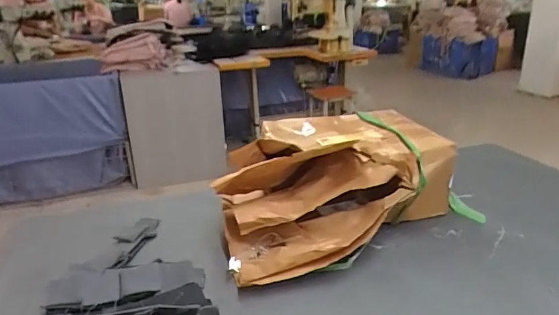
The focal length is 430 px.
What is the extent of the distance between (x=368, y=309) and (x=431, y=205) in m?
0.303

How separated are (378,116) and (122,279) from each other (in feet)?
1.984

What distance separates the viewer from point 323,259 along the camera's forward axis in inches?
26.57

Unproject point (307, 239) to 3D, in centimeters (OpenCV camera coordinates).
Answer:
(5.0, 14.7, 77.8)

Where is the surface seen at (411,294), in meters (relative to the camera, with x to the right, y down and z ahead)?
(0.199, 0.206, 0.652)

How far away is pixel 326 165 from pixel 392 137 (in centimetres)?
14.1

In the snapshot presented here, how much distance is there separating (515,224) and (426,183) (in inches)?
7.15

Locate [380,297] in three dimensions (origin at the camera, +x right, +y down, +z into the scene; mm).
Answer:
(152, 210, 652)

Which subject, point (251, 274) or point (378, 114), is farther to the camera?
point (378, 114)

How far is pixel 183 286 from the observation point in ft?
2.023

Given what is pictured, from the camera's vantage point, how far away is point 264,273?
67.2 cm

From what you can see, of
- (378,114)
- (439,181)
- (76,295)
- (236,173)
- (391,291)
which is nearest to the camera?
(76,295)

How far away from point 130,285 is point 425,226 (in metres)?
0.548

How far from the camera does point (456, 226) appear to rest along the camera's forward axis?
84.2 cm

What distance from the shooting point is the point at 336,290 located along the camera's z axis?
26.30 inches

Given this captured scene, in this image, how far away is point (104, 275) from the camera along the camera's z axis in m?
0.629

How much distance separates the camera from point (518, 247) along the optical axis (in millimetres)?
765

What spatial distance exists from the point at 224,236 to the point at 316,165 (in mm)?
230

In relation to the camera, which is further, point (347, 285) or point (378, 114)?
point (378, 114)

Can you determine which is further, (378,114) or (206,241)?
(378,114)

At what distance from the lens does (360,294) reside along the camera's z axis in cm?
65.9

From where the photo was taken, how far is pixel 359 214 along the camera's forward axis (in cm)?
80.4

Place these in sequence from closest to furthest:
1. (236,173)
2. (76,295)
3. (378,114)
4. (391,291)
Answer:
(76,295) → (391,291) → (236,173) → (378,114)
